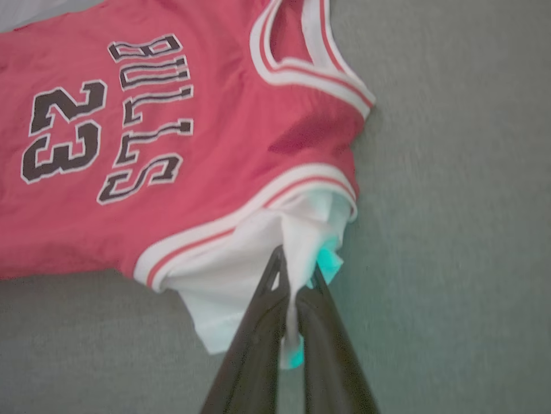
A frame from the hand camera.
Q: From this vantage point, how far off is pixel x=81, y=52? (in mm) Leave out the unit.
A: 278
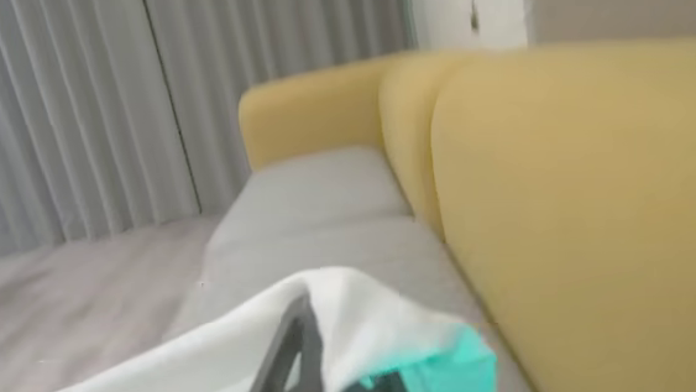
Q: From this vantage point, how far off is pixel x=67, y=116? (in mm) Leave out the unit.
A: 3522
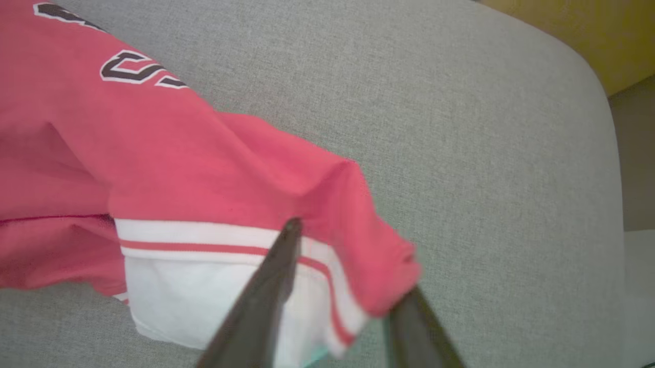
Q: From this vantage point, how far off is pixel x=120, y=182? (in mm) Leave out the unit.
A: 142
